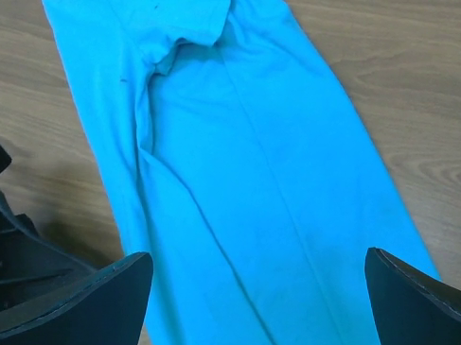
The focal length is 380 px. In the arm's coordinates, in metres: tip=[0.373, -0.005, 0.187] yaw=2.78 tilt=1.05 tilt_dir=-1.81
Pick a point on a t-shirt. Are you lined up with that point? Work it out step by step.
T-shirt: at (244, 174)
Spot straight below the gripper: (307, 266)
Offset right in the picture ≈ -0.051 m
Offset up in the picture ≈ 0.078 m
Picture right, in the arm's axes = (cos(yaw), sin(yaw)) = (cos(2.78), sin(2.78)) = (-0.935, 0.354)
Picture up, in the arm's axes = (-sin(yaw), cos(yaw)) = (-0.354, -0.935)
Move = offset right × picture right + offset up × picture up = -0.051 × (-0.935, 0.354) + 0.078 × (-0.354, -0.935) = (0.020, -0.091) m
New position = tip + move = (0.373, -0.005) + (0.020, -0.091) = (0.393, -0.096) m
Length of the move = √(0.020² + (-0.091)²) = 0.093 m
Lined up (within 0.02 m)? 0.093 ≥ 0.02, so no
